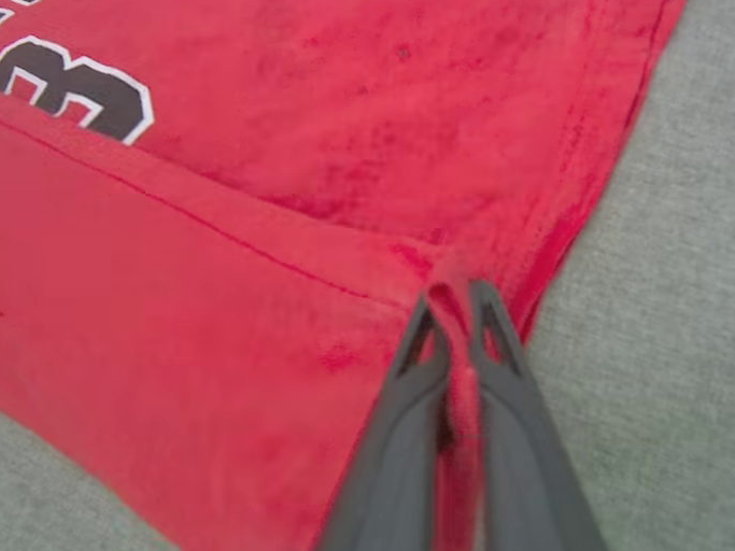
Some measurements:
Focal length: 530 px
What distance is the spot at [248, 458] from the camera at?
13.3 cm.

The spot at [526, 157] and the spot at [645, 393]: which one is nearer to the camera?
The spot at [645, 393].

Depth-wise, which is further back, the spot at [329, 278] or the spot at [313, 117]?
The spot at [313, 117].

